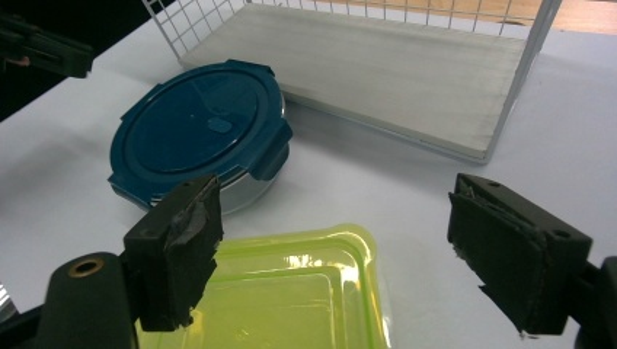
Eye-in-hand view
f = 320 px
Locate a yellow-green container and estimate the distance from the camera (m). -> x=291, y=298, 0.179m
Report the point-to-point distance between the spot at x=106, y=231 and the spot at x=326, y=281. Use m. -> 0.231m
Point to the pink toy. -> I can't tell, because I don't see any pink toy.
